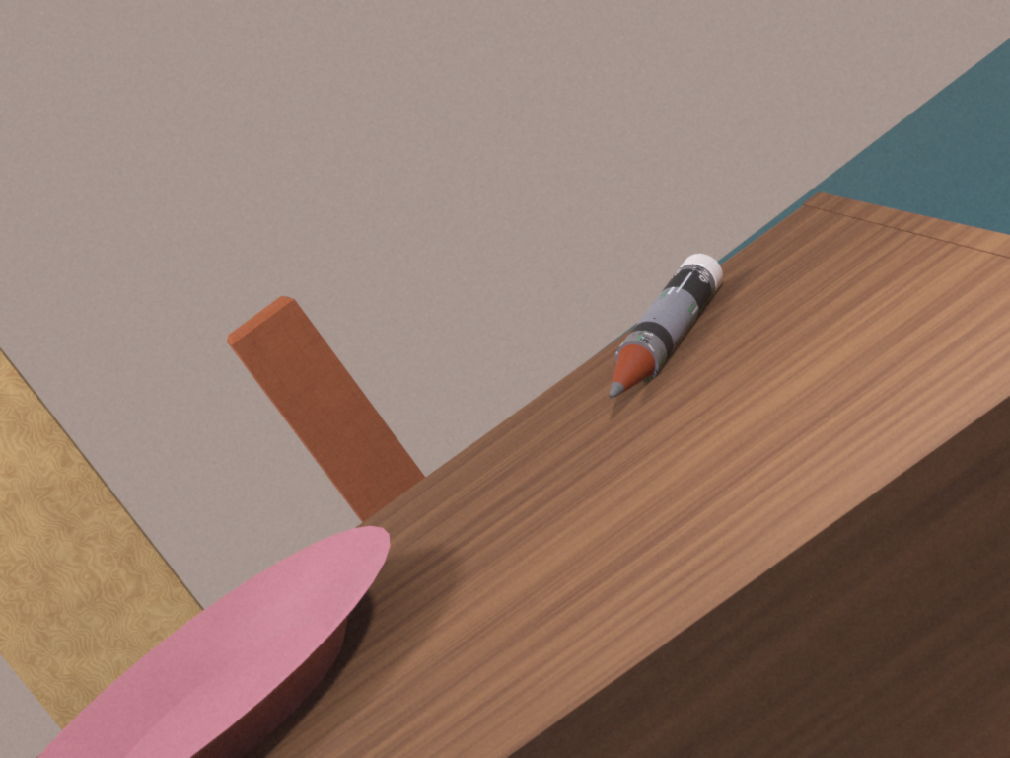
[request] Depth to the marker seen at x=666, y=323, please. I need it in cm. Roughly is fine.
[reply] 62 centimeters
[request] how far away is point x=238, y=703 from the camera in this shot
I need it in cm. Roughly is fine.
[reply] 57 centimeters
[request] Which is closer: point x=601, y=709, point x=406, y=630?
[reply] Point x=601, y=709
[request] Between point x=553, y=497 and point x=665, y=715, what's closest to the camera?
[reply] Point x=665, y=715
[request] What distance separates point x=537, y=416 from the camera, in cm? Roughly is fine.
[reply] 66 centimeters
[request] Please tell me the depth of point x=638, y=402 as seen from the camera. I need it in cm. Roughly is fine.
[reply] 60 centimeters
